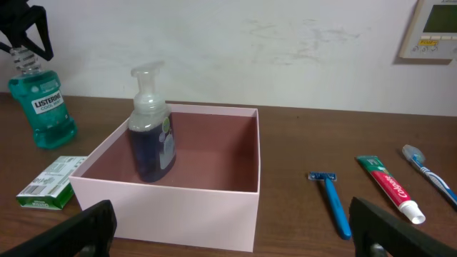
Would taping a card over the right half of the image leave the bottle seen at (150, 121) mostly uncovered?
yes

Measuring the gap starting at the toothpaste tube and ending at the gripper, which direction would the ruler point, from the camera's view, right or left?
left

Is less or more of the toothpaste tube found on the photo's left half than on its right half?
less

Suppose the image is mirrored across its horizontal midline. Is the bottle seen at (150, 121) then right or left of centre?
left

